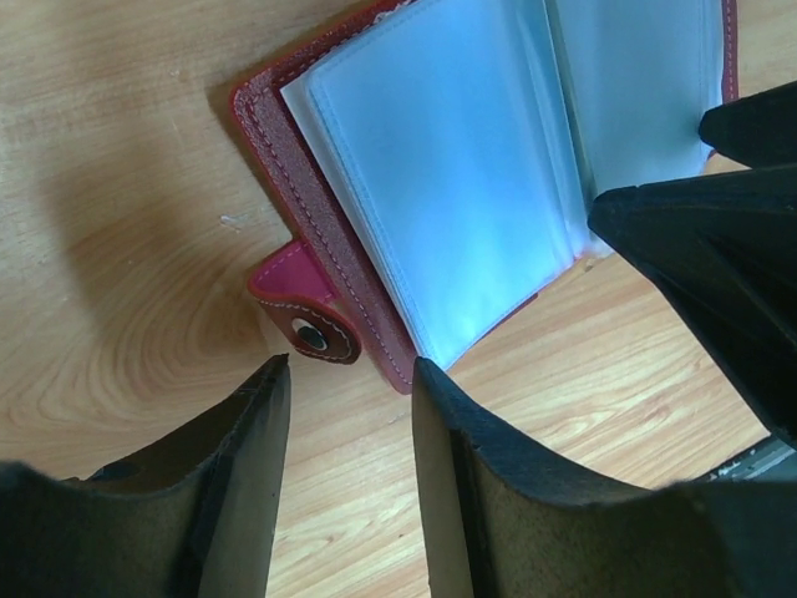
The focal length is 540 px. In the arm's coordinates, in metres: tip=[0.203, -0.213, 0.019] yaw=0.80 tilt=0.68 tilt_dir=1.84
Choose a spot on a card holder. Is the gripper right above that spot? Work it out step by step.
Card holder: at (328, 283)
Where the gripper would land: (332, 349)
Error right in the picture ≈ -0.004 m
Error up in the picture ≈ 0.023 m
Picture right, in the arm's axes = (cos(yaw), sin(yaw)) = (cos(0.80), sin(0.80)) = (0.697, 0.717)
Picture up, in the arm's axes = (-sin(yaw), cos(yaw)) = (-0.717, 0.697)
Move = error right · picture right + error up · picture up = -0.004 · (0.697, 0.717) + 0.023 · (-0.717, 0.697) = (-0.019, 0.013) m
Goal = tip + move = (0.203, -0.213) + (-0.019, 0.013) = (0.184, -0.200) m
Length of the move = √((-0.019)² + 0.013²) = 0.023 m
Lined up (within 0.02 m)? 0.023 ≥ 0.02, so no
